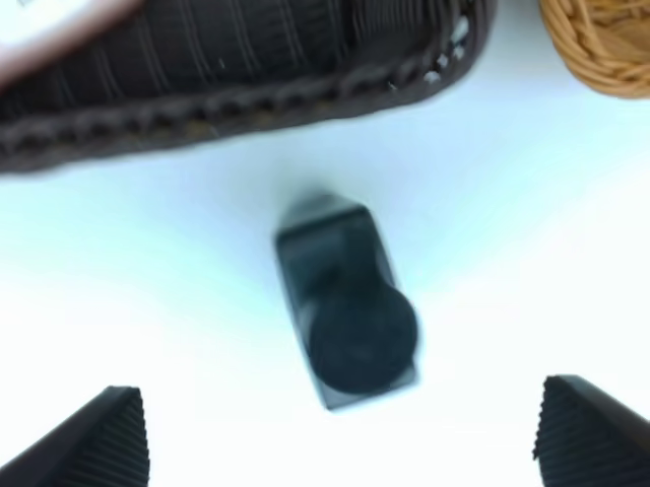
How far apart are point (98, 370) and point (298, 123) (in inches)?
7.02

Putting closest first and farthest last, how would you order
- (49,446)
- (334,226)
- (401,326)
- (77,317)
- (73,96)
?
(49,446) → (401,326) → (334,226) → (73,96) → (77,317)

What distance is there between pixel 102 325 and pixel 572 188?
0.787 feet

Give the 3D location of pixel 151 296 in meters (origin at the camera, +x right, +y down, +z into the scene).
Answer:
(-0.084, 0.028, 0.301)

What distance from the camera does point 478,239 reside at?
30.9 cm

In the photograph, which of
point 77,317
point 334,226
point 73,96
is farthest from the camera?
point 77,317

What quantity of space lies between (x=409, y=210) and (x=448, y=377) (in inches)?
3.47

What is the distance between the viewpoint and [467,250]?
0.309 meters

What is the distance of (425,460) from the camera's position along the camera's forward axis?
320 millimetres

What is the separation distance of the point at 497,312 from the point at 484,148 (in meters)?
0.083

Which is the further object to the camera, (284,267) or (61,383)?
(61,383)

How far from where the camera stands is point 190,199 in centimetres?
29.7

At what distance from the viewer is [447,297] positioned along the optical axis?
311mm

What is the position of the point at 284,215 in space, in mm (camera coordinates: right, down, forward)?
(-19, -12, 301)

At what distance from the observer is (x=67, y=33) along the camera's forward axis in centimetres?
23.9

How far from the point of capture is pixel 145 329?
0.303 m

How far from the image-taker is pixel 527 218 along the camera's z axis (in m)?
0.309

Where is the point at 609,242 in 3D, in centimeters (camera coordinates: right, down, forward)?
(14.3, 0.2, 31.3)

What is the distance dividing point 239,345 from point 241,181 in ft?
0.267

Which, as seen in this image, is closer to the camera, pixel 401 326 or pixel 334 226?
pixel 401 326

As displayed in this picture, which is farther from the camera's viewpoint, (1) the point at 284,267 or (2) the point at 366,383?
(1) the point at 284,267

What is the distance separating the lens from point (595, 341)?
319 millimetres

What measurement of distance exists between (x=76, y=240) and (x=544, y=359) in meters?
0.239
